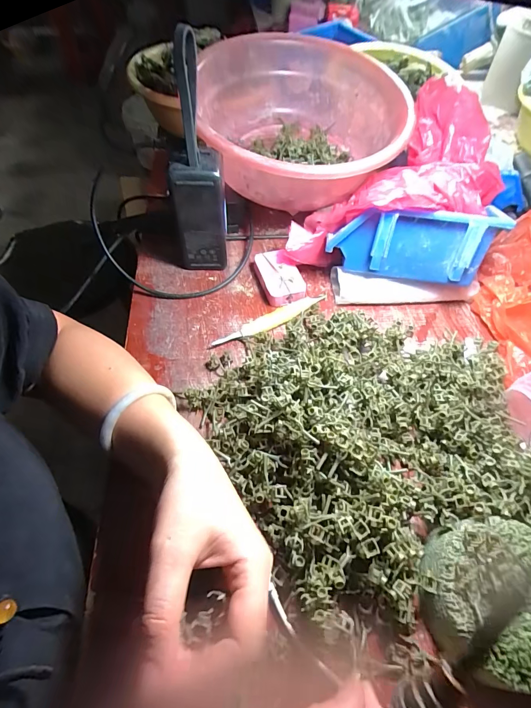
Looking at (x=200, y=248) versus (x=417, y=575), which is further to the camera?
(x=200, y=248)

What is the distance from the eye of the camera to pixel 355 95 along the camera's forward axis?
491 mm

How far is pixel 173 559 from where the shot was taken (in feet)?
0.613

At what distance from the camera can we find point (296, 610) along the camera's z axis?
0.871 ft

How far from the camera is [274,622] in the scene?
0.866 ft

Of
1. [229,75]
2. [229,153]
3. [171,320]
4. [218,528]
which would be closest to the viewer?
[218,528]

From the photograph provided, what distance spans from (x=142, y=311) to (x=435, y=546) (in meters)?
0.370

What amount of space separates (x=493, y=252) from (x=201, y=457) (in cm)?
45.8

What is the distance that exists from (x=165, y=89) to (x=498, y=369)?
21.91 inches

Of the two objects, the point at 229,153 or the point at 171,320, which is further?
the point at 171,320

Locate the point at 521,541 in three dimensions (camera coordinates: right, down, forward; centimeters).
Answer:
(19.2, 14.1, 26.4)

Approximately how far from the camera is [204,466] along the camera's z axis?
0.785 feet

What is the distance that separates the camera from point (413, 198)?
339 mm

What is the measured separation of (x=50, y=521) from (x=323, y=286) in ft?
1.186

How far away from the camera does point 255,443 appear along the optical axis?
312 mm

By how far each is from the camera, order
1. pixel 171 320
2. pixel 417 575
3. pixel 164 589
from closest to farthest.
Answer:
pixel 164 589
pixel 417 575
pixel 171 320

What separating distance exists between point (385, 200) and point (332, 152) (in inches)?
5.96

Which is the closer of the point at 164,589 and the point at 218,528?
the point at 164,589

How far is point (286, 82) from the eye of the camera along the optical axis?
0.484 meters

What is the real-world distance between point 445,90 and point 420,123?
5.1 centimetres

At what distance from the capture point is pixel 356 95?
1.609ft

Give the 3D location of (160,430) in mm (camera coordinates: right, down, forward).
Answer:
(-75, 55, 250)

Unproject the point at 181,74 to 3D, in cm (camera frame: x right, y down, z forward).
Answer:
(-6.7, -22.3, 28.0)
